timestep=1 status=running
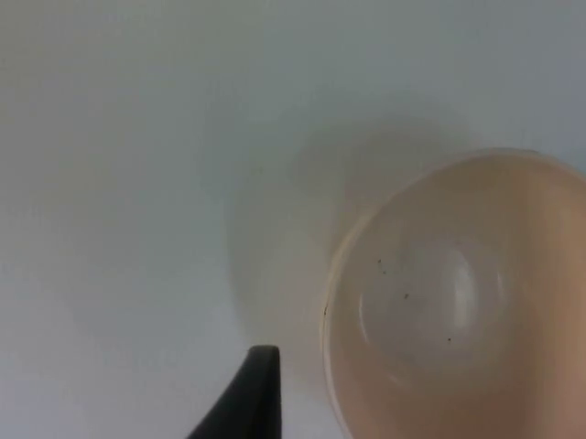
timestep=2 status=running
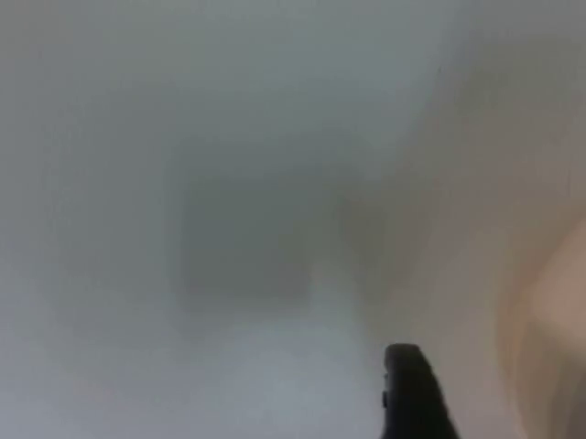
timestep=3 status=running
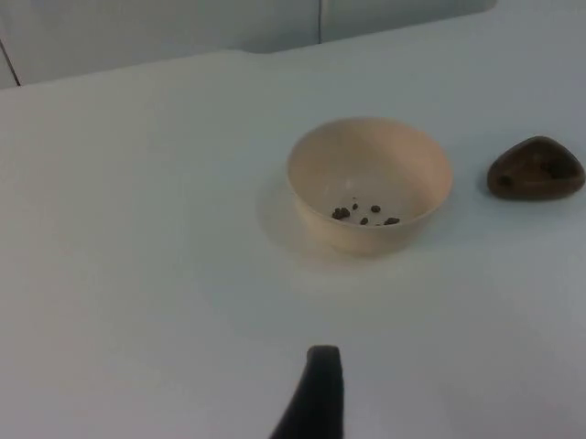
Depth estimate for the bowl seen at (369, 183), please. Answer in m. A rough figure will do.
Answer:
0.56m.
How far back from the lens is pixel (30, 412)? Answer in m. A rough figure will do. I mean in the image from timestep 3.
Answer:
0.41m.
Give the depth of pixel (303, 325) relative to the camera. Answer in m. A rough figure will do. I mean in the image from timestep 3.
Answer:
0.46m.
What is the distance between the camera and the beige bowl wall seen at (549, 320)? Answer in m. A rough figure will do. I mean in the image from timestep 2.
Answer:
0.18m.
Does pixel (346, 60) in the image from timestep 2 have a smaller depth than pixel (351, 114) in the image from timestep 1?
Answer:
Yes.
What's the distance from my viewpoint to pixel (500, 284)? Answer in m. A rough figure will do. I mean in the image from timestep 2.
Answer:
0.17m.
